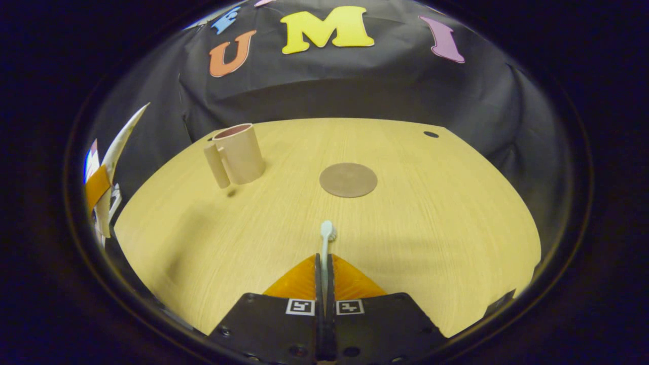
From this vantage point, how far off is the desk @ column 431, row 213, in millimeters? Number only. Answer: 195
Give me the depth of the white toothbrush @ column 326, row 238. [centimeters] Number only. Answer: 16
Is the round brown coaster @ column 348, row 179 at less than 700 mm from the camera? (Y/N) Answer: Y.
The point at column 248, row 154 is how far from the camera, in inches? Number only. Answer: 10
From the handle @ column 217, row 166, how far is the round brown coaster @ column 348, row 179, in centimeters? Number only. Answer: 21
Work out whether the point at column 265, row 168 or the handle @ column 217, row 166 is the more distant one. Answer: point at column 265, row 168
